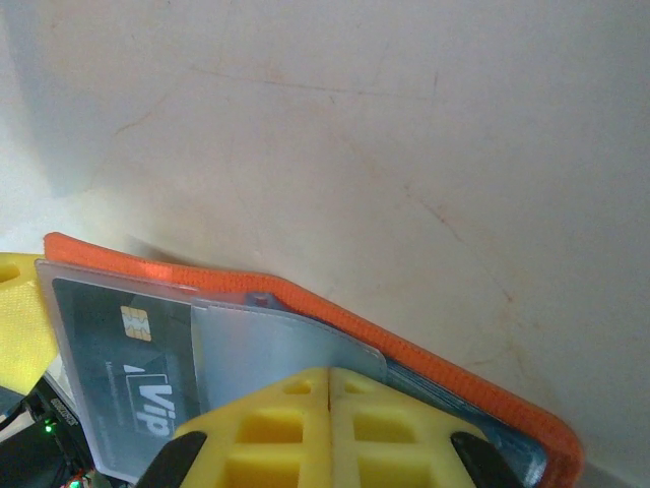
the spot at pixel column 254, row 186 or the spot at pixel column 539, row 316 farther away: The spot at pixel column 254, row 186.
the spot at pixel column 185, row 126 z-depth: 107 millimetres.
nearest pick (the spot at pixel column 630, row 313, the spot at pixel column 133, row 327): The spot at pixel column 630, row 313.
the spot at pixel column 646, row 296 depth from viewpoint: 54 millimetres.
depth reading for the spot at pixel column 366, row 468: 59 millimetres.
